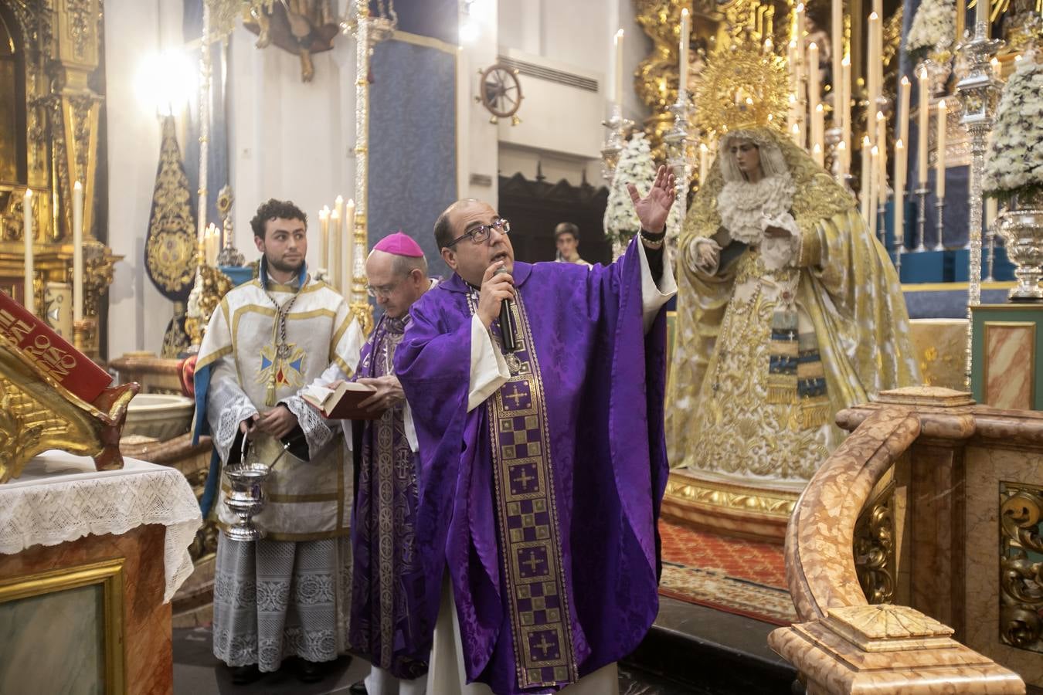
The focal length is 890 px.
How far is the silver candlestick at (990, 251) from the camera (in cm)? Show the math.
Endpoints: (991, 222), (988, 281)
Physical size: about 37.9 cm
Apparent size = sqrt((991 - 988)^2 + (281 - 222)^2) = 59 px
Distance = focal length * physical size / apparent size = 890 * 37.9 / 59 = 571.7 cm
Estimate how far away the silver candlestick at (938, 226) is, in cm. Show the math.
Endpoints: (939, 195), (939, 251)
Physical size: about 40.7 cm
Apparent size = 251 - 195 = 56 px
Distance = focal length * physical size / apparent size = 890 * 40.7 / 56 = 646.8 cm
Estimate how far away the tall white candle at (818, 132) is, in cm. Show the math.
Endpoints: (817, 104), (817, 161)
Physical size: about 36.6 cm
Apparent size = 161 - 104 = 57 px
Distance = focal length * physical size / apparent size = 890 * 36.6 / 57 = 571.5 cm
